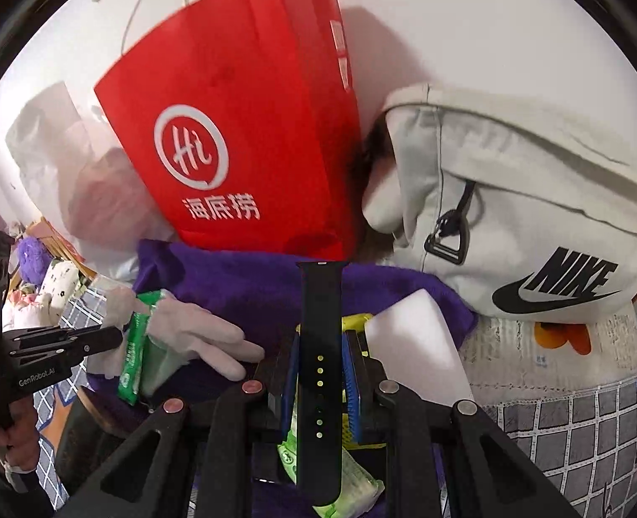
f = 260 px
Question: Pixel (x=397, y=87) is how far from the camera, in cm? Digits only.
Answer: 20.7

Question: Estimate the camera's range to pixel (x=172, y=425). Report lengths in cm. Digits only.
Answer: 4.9

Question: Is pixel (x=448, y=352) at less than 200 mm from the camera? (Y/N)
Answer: Y

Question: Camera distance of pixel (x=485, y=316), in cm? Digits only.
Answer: 19.7

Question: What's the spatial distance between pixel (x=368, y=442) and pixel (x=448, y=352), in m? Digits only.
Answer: 0.081

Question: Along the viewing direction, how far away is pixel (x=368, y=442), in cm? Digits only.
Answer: 5.8

